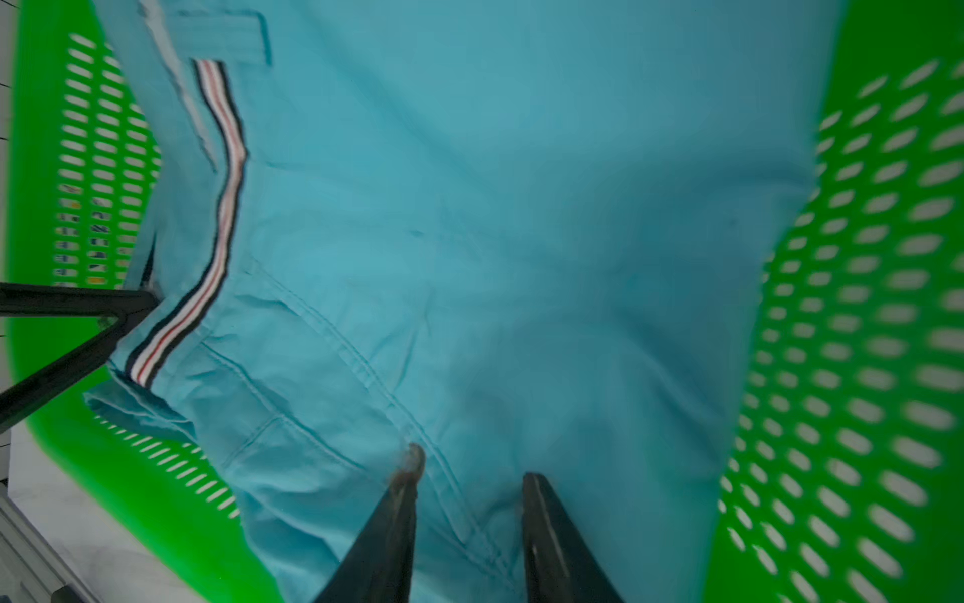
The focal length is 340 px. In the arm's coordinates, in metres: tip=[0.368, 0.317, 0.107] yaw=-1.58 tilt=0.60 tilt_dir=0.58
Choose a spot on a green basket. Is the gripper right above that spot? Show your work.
Green basket: pixel (845, 430)
Where the gripper would land: (500, 457)
Error right in the picture: about 0.088 m
Error up in the picture: about 0.022 m
Picture right, in the arm's axes = (cos(yaw), sin(yaw)) = (cos(-1.58), sin(-1.58)) = (-0.009, -1.000)
Picture up, in the arm's axes = (-sin(yaw), cos(yaw)) = (1.000, -0.009)
Move = error right * picture right + error up * picture up = 0.088 * (-0.009, -1.000) + 0.022 * (1.000, -0.009) = (0.021, -0.088) m
Target = tip + move = (0.368, 0.317) + (0.021, -0.088) = (0.389, 0.229) m
Distance to move = sqrt(0.021^2 + (-0.088)^2) = 0.090 m
Lined up (within 0.02 m)? 0.090 >= 0.02, so no
